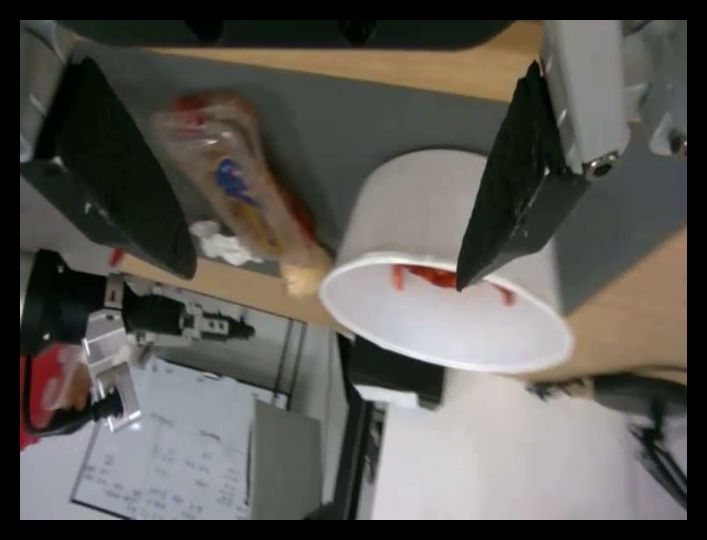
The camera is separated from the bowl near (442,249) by 9.0 inches.
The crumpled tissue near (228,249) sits 20.1 inches from the camera.
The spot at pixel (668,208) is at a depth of 10.4 inches.
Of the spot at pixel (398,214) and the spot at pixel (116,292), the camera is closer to the spot at pixel (398,214).
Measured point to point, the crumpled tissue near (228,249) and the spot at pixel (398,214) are 13.4 inches apart.
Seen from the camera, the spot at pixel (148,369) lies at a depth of 117.7 inches.
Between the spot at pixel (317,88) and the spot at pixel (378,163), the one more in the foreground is the spot at pixel (317,88).
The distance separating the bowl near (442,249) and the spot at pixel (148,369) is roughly 134.9 inches.
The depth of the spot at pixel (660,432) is 22.5 inches.
